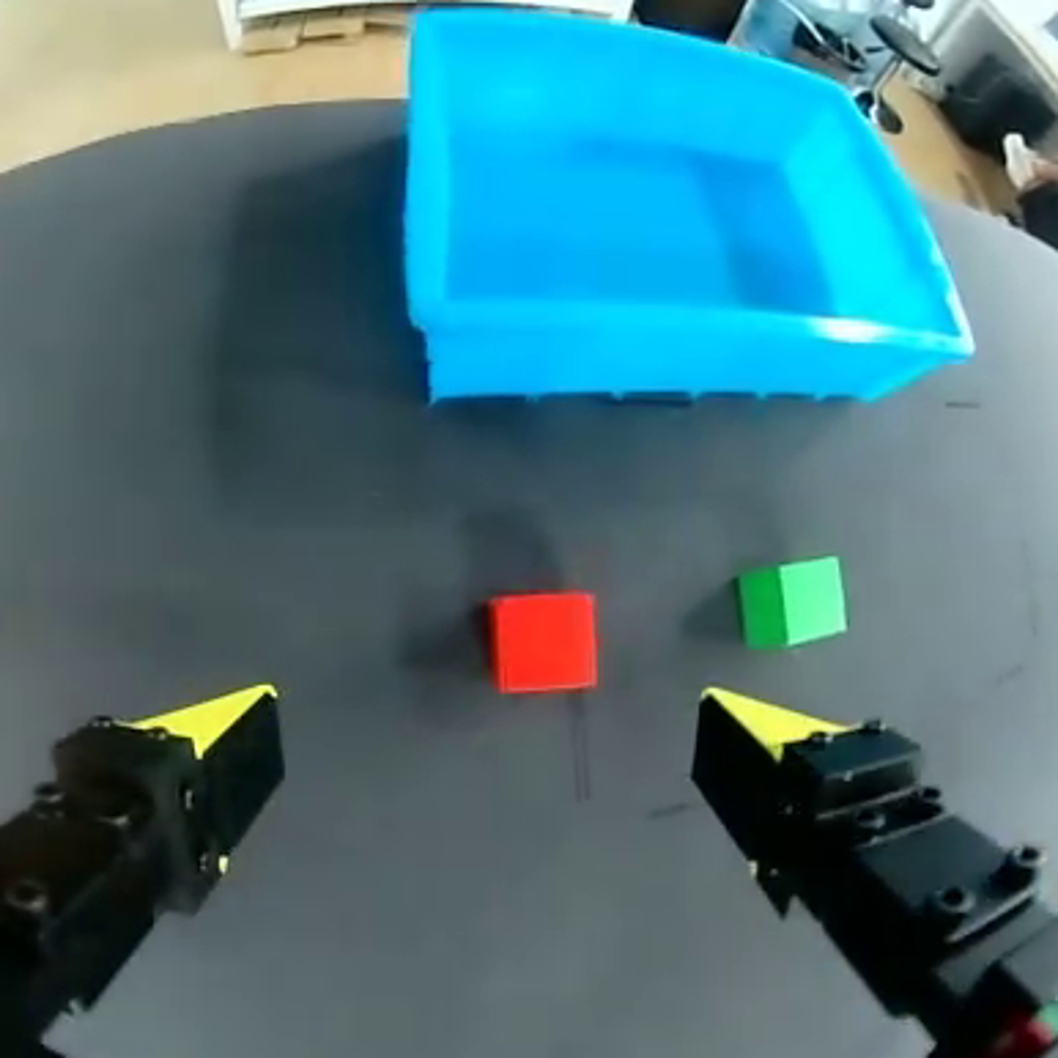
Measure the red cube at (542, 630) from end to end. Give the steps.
Real size ≈ 3.1 cm
Edges: (542, 593), (542, 692)
Size in the image = 692 − 593 = 99 px
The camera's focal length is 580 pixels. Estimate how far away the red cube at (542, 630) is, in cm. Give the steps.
Depth = focal length × real size / size in the image = 580 × 3.1 / 99 = 18.2 cm
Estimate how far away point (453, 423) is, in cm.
21.6
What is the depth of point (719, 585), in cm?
21.0
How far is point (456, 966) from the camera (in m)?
0.163
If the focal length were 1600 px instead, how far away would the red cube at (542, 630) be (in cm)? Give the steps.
Depth = focal length × real size / size in the image = 1600 × 3.1 / 99 = 50.1 cm
